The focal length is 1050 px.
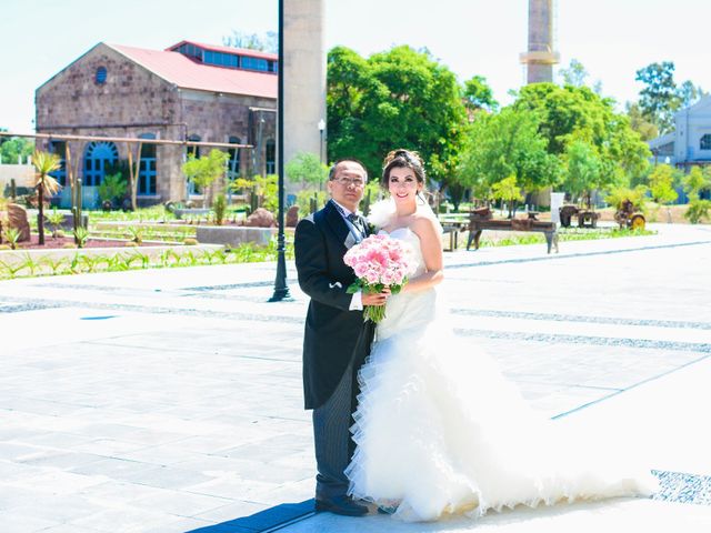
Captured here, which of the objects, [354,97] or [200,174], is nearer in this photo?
[200,174]

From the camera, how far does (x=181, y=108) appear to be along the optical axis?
54500 mm

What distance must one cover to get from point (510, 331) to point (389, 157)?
7.21 meters

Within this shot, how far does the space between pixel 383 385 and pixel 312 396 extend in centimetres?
40

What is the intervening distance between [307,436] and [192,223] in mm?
26546

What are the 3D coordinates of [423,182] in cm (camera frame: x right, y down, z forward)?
(35, -43, 540)

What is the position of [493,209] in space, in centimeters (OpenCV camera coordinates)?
(912, -377, 6925)

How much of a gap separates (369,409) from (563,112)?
63.0 m

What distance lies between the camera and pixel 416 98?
195ft

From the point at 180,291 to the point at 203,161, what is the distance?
98.2ft

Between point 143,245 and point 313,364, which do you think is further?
point 143,245

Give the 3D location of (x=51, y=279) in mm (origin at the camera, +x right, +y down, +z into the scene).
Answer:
(-5375, 226, 18578)

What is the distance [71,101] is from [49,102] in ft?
6.04

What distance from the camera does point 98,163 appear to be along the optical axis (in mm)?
57188

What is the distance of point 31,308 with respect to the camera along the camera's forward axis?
14383mm

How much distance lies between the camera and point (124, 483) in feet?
19.1

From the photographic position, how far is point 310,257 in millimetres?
5320

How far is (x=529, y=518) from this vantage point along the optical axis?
5.22m

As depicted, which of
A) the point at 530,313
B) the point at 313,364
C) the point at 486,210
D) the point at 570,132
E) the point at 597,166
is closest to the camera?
the point at 313,364

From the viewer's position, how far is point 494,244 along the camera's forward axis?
32.2 m

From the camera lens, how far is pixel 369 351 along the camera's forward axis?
5410 mm

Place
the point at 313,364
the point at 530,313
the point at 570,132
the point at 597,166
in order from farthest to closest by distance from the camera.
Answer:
1. the point at 570,132
2. the point at 597,166
3. the point at 530,313
4. the point at 313,364

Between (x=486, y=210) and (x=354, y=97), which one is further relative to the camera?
(x=354, y=97)
